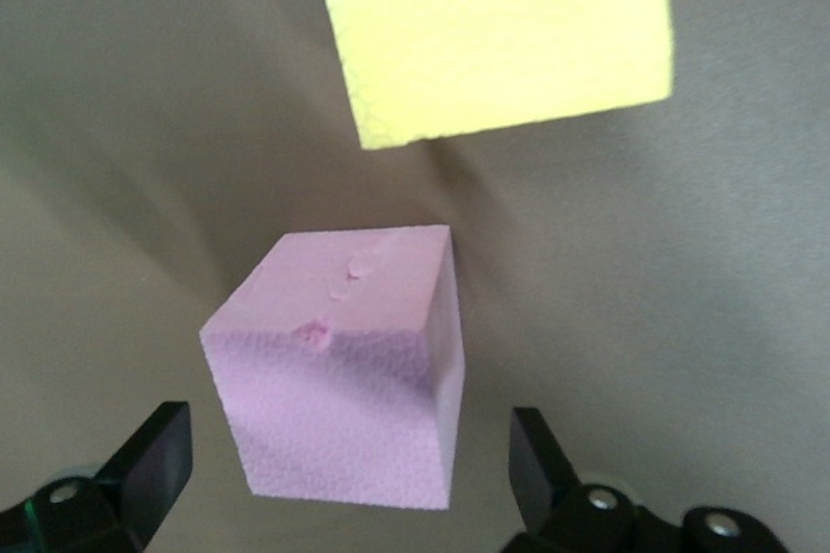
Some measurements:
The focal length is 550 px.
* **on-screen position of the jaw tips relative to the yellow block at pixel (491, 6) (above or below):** Below.
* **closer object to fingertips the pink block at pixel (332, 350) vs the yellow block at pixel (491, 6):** The pink block.
